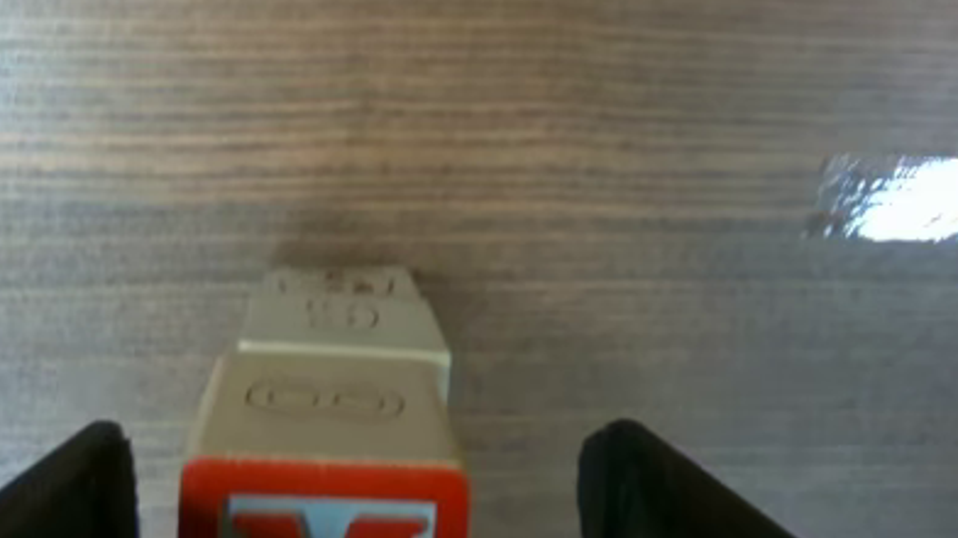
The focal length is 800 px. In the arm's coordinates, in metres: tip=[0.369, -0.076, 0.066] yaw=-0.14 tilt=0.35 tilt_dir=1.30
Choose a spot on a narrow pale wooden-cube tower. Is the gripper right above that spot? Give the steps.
Narrow pale wooden-cube tower: pixel (323, 487)
Spot straight below the gripper: (362, 464)
Gap right in the image ≈ -0.005 m
Gap up in the image ≈ 0.003 m
Image right, in the arm's axes = (cos(yaw), sin(yaw)) = (cos(-0.14), sin(-0.14)) = (0.990, -0.140)
Image up, in the arm's axes = (-sin(yaw), cos(yaw)) = (0.140, 0.990)
Move = gap right × image right + gap up × image up = -0.005 × (0.990, -0.140) + 0.003 × (0.140, 0.990) = (-0.005, 0.004) m
Goal = tip + move = (0.369, -0.076) + (-0.005, 0.004) = (0.364, -0.072) m
Length of the move = √((-0.005)² + 0.004²) = 0.006 m
Lined up (within 0.02 m)? 0.006 < 0.02, so yes
